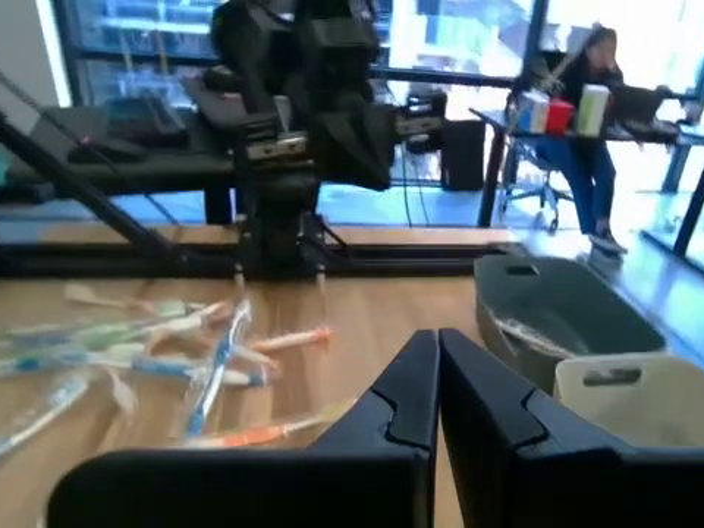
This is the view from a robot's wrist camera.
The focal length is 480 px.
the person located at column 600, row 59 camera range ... 258.7cm
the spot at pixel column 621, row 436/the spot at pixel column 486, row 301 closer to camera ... The spot at pixel column 621, row 436
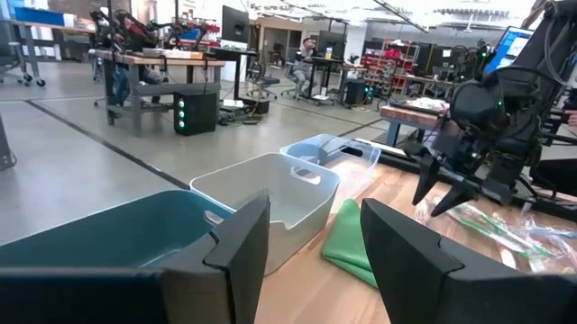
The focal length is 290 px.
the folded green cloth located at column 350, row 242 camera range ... 40.1cm
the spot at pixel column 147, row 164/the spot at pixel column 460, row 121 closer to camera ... The spot at pixel column 460, row 121
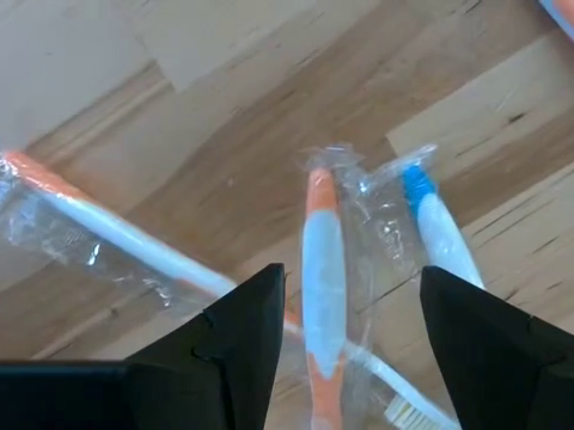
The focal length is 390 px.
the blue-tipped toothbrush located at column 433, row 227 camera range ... 12.5cm
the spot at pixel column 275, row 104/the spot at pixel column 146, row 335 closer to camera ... The spot at pixel column 275, row 104
